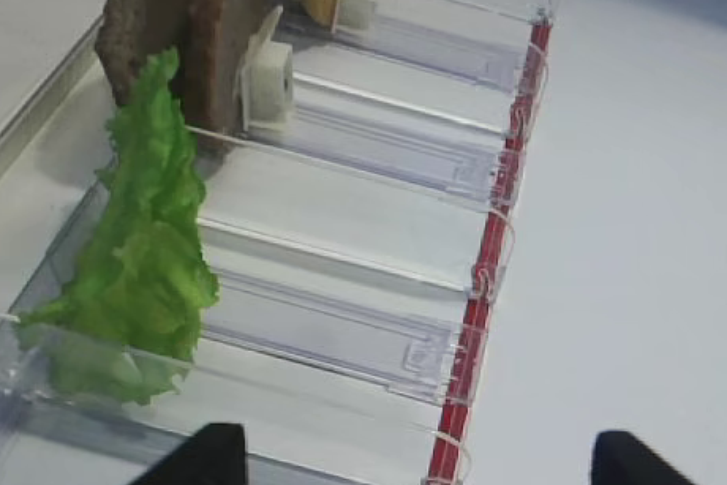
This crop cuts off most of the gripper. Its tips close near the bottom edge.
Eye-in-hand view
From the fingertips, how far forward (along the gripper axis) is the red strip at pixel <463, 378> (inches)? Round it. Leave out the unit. 8
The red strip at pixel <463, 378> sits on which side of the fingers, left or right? right
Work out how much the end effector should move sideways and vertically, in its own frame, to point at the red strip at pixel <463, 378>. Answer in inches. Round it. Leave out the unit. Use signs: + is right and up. [1, -3]
